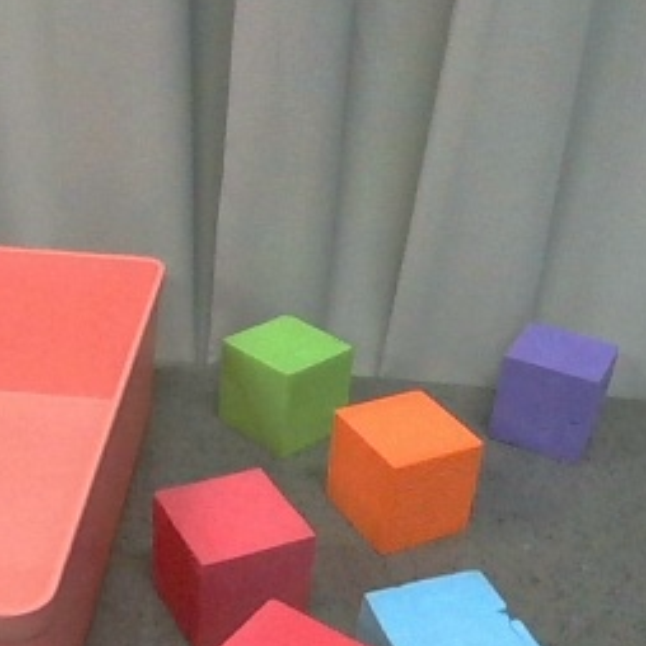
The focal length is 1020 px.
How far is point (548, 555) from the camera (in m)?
0.570
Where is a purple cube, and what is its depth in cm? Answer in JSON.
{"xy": [555, 370], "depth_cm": 62.8}
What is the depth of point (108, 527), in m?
0.506
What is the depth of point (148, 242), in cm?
68.7
